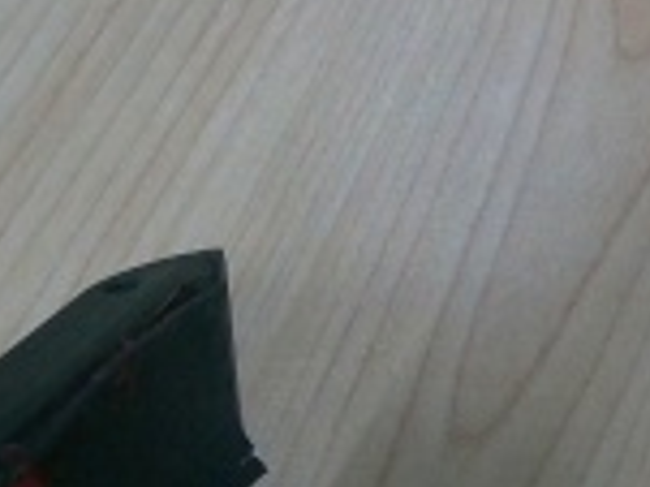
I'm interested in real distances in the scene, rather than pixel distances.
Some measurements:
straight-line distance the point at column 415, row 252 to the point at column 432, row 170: 1.2 centimetres
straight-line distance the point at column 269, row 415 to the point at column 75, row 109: 5.9 centimetres
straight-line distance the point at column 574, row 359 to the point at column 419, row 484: 2.4 centimetres
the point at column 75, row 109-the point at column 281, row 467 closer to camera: The point at column 281, row 467
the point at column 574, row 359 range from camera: 10.9 centimetres
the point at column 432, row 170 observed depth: 12.7 centimetres
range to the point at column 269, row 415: 11.8 centimetres
